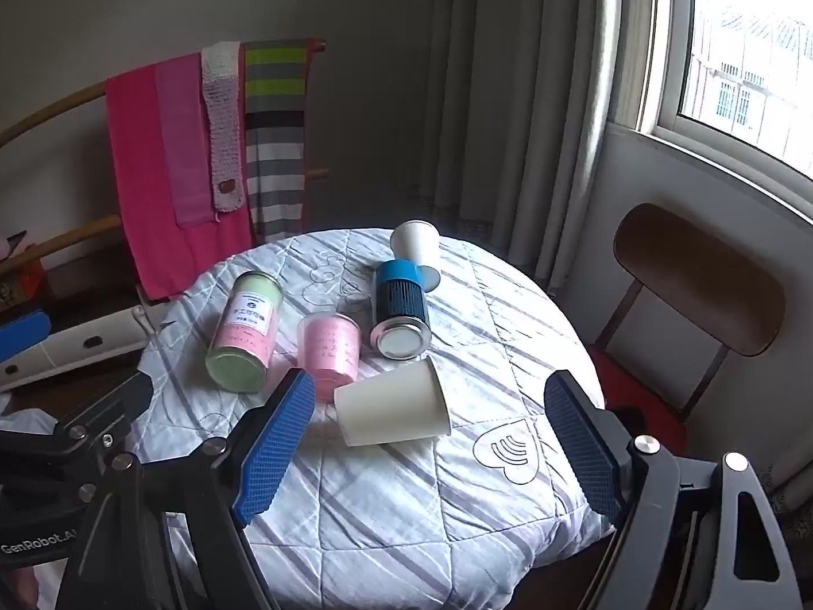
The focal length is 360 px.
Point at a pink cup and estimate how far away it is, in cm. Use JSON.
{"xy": [326, 336], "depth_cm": 33.4}
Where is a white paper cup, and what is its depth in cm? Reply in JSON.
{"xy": [400, 404], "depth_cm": 27.1}
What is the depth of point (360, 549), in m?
0.212
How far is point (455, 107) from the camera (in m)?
1.159
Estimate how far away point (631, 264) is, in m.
0.738
